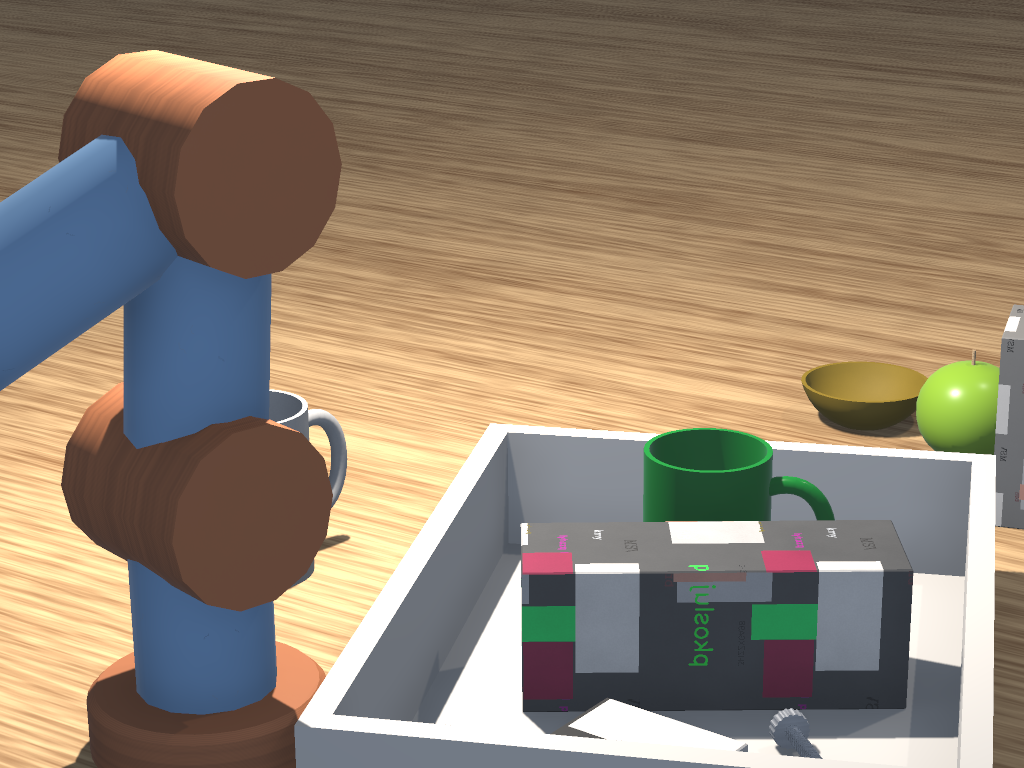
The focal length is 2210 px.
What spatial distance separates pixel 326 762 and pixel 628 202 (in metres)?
1.26

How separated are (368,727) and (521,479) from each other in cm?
38.3

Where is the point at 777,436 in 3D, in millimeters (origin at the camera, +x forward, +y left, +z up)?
(1533, -184, -36)

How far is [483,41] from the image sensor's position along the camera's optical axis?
119.58 inches

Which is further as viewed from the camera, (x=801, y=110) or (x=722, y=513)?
(x=801, y=110)

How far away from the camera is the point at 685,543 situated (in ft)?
3.76

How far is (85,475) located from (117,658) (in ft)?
0.60

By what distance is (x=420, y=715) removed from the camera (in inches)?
44.67

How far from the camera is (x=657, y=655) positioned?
1126 millimetres

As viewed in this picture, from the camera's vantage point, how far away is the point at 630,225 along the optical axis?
208.4cm

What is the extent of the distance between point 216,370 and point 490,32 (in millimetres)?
2145

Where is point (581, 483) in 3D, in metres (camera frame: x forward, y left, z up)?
(1.327, -0.042, -0.060)

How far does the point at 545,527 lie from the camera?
1.17m

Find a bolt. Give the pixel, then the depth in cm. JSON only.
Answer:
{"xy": [792, 732], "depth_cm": 108.6}

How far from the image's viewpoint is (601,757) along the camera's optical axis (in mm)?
944

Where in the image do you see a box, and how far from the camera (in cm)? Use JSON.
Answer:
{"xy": [715, 615], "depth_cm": 111.9}

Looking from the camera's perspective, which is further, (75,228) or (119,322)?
(119,322)

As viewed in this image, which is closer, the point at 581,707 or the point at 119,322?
the point at 581,707

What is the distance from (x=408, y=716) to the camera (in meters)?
1.12
